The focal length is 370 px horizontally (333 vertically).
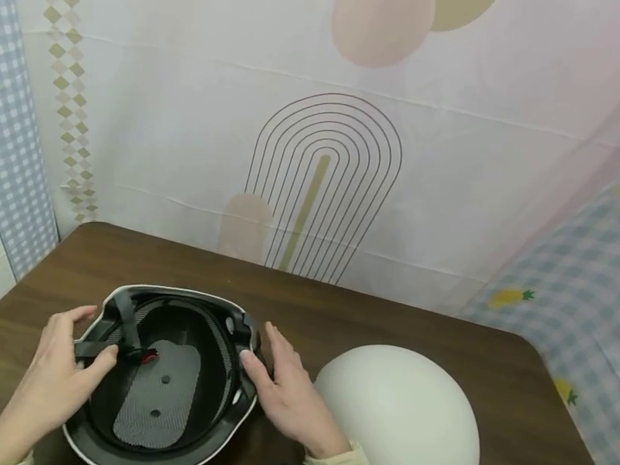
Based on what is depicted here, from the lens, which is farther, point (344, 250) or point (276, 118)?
point (344, 250)

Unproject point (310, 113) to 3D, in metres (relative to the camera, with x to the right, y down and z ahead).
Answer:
(-0.001, -0.209, 0.586)

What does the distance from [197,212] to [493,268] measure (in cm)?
57.5

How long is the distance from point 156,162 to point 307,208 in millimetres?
299

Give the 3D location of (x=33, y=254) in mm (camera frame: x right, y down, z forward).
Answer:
(-494, 45, 594)

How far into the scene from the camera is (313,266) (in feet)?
2.60

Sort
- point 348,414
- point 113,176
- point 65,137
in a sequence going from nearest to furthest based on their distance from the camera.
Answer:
1. point 348,414
2. point 65,137
3. point 113,176

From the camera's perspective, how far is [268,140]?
2.015 ft

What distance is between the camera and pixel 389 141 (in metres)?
0.60

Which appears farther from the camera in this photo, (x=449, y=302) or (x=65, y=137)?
(x=449, y=302)

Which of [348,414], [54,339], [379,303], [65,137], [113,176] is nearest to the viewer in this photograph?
[54,339]

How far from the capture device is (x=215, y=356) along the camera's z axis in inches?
20.03

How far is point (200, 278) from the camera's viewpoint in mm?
700

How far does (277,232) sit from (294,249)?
0.196ft

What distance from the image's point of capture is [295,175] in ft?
2.16

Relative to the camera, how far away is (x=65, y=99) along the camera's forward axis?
1.789 feet

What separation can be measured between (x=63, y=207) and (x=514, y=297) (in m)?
0.92

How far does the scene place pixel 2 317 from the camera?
1.721ft

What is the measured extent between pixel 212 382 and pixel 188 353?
73 mm

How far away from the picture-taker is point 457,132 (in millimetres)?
580

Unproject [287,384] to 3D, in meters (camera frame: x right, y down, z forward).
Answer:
(-0.026, 0.187, 0.414)

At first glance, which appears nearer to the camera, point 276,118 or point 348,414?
point 348,414

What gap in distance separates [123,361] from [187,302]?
11.7 cm
